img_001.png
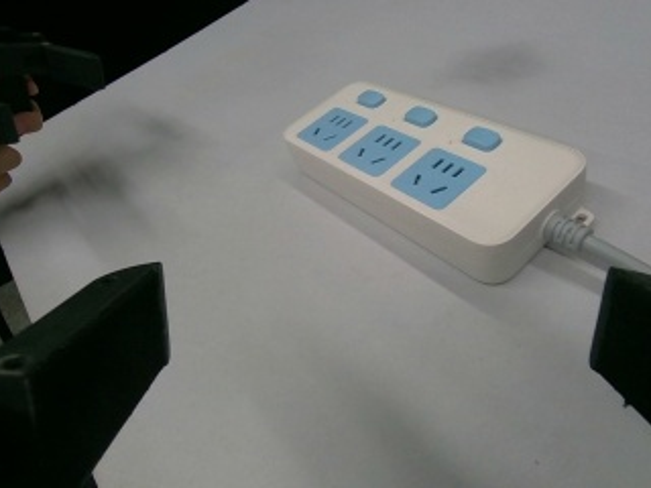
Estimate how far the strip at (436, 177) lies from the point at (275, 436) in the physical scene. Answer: 0.137 meters
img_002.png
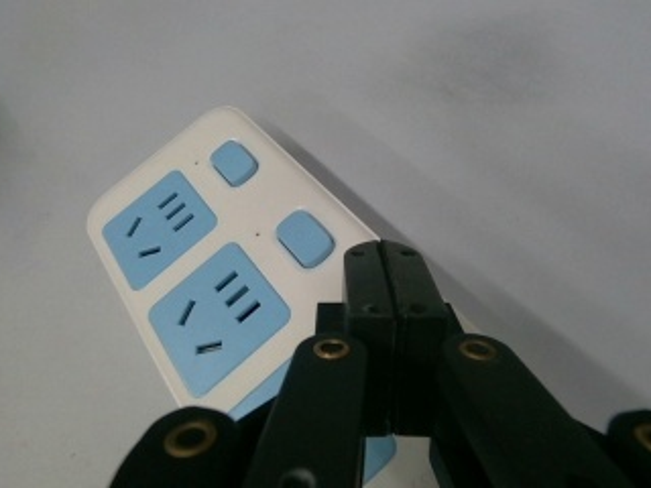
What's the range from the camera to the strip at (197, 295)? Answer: 0.130 meters
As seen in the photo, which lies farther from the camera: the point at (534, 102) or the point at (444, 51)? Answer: the point at (444, 51)
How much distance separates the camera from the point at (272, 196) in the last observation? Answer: 0.139 meters
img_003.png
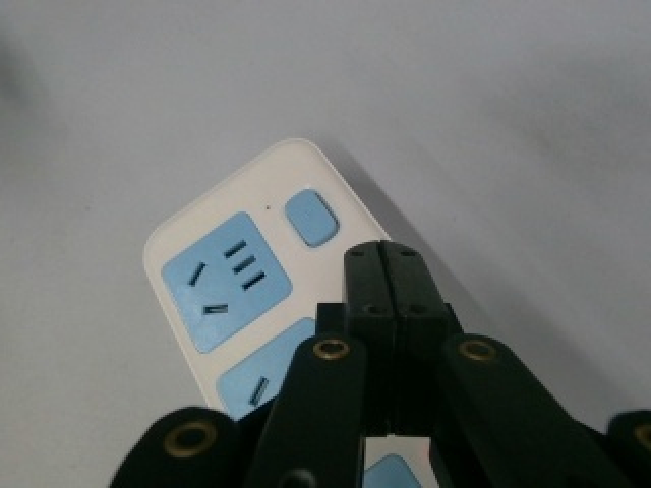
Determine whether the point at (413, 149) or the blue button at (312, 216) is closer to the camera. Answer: the blue button at (312, 216)
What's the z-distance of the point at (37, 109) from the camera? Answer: 0.235 meters
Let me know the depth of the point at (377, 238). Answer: 0.125 meters
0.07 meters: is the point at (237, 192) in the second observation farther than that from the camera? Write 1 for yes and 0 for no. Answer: 1
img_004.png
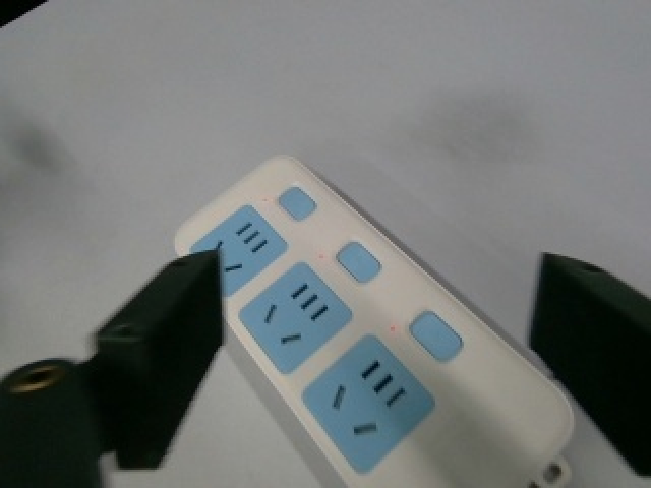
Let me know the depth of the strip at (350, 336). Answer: 0.161 meters
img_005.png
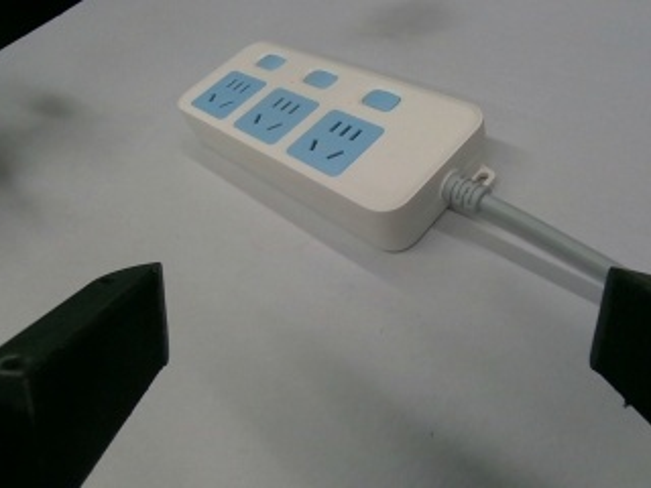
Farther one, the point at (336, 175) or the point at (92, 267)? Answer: the point at (92, 267)
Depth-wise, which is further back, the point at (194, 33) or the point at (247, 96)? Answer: the point at (194, 33)
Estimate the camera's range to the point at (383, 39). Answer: 0.293 meters
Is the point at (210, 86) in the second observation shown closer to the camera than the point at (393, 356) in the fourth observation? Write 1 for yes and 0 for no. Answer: 0
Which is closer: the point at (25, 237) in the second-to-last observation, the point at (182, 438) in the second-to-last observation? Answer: the point at (182, 438) in the second-to-last observation
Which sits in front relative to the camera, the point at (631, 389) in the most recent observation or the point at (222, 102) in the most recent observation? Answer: the point at (631, 389) in the most recent observation
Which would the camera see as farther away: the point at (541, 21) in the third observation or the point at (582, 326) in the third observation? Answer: the point at (541, 21) in the third observation
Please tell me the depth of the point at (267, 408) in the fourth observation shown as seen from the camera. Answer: 0.185 meters
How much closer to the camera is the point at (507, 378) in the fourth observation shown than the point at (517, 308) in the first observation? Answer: 0.045 meters
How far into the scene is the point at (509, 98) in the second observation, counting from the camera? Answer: 0.165 meters
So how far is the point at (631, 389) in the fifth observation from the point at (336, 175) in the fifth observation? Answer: 0.133 meters
